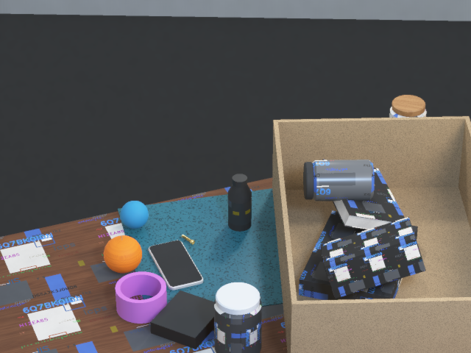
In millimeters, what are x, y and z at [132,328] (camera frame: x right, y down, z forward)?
(-189, 279, 2632)

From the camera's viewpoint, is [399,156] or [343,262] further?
[399,156]

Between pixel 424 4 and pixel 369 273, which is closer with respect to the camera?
pixel 369 273

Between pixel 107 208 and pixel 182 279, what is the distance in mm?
1771

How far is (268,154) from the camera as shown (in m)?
4.740

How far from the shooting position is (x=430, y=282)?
2.740 meters

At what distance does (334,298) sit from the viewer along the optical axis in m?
2.684

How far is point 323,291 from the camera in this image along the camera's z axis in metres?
2.684

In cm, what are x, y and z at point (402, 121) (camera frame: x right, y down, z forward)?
(34.0, -11.2, 292.0)

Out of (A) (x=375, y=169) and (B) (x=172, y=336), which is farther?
(A) (x=375, y=169)

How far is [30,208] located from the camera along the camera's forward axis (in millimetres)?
4481

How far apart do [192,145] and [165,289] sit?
215.7 cm

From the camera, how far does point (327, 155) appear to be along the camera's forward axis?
2960 millimetres

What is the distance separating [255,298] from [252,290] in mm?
22

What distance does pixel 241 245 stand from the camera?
2.841 metres

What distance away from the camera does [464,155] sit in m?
2.932

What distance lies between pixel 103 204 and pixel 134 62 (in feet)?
3.027
